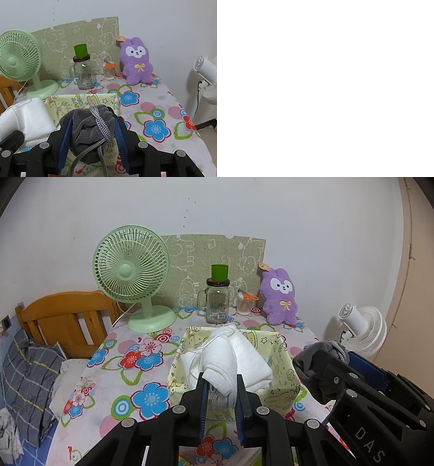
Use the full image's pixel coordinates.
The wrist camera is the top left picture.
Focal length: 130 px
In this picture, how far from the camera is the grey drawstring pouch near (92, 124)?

11.4cm

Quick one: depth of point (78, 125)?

11.3cm

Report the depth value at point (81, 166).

25.9cm

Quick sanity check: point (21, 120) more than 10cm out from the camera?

yep

